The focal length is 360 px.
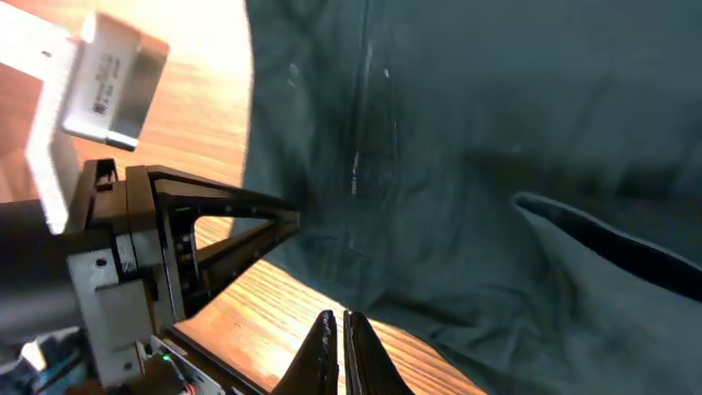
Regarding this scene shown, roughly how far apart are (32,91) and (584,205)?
65.6cm

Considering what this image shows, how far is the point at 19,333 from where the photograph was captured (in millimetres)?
128

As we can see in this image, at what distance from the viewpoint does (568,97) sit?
16.5cm

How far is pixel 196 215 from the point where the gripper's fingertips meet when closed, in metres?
0.096

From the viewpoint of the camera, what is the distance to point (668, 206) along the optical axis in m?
0.159

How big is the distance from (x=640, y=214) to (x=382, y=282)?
0.152 m

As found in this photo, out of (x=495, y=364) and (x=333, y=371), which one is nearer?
(x=333, y=371)

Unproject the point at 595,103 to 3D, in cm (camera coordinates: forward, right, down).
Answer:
(16.1, 11.3, -4.2)

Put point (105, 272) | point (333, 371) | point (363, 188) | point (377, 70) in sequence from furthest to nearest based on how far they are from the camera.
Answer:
1. point (363, 188)
2. point (377, 70)
3. point (105, 272)
4. point (333, 371)

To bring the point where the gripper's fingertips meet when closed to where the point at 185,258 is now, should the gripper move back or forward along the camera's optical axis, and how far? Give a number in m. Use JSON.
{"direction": "forward", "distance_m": 0.065}

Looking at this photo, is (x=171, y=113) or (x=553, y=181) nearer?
(x=553, y=181)

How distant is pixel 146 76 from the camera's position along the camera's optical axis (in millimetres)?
130

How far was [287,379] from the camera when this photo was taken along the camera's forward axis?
5.9cm

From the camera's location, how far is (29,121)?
0.530 m

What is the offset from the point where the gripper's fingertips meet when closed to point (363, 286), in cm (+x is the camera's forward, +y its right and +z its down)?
(16.6, 1.2, 3.2)

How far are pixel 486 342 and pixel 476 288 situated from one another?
1.38 inches

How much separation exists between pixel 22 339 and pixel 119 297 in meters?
0.040

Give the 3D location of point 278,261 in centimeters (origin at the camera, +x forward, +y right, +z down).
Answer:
(30.0, -5.9, 5.5)

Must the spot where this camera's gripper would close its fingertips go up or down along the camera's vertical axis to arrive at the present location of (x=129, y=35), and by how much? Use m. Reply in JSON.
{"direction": "up", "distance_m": 0.090}

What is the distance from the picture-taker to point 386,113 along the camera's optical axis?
216 millimetres

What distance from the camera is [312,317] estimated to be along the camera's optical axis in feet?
1.054

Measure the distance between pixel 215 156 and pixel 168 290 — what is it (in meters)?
0.190

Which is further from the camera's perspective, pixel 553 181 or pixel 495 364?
pixel 495 364

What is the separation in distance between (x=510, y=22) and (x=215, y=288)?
19.2cm

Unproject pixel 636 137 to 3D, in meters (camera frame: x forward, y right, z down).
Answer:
(0.157, 0.129, -0.026)

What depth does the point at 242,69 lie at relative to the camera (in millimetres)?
269

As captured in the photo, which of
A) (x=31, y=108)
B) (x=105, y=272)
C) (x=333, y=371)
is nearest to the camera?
(x=333, y=371)
